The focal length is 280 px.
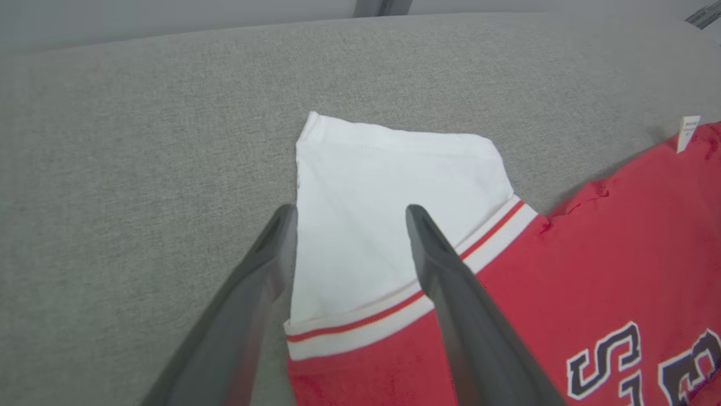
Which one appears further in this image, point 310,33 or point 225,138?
point 310,33

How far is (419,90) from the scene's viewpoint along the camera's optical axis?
0.212 m

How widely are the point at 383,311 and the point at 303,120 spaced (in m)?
0.128

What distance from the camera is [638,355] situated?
0.581ft

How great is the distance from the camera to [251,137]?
177 millimetres

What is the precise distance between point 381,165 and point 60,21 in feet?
1.754

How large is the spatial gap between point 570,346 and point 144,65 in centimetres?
33.1

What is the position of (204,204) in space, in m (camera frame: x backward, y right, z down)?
(-0.159, -0.087, 0.001)

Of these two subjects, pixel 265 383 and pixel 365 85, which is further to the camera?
pixel 365 85

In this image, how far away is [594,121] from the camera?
0.234m

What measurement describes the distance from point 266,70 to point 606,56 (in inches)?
13.04

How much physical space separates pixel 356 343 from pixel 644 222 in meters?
0.233

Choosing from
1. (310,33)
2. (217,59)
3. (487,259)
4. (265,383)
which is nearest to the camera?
(265,383)

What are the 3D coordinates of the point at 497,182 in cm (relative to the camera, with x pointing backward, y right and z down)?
(-19.3, 9.3, -1.4)

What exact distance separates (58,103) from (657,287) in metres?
0.422

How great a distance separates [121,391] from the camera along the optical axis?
0.126 m

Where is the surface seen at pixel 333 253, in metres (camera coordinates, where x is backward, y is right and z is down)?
(-0.160, -0.015, 0.028)

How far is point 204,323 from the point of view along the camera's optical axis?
0.209 feet

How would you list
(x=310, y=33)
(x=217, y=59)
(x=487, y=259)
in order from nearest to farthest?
1. (x=487, y=259)
2. (x=217, y=59)
3. (x=310, y=33)

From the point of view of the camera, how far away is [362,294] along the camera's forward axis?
156 millimetres

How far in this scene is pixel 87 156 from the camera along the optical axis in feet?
0.519

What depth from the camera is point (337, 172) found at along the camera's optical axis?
17.6cm

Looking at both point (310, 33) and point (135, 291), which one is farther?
point (310, 33)
